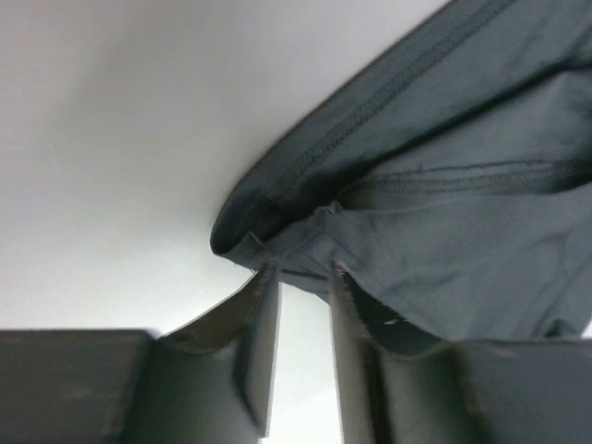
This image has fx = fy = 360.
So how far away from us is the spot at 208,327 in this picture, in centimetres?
roughly 7.9cm
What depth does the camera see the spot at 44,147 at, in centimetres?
roughly 12.0cm
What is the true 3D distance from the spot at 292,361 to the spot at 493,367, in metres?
roughly 0.210m
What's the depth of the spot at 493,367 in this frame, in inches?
roughly 1.2in
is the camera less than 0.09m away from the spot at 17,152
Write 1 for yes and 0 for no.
0
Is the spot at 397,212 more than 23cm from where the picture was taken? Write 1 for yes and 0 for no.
0
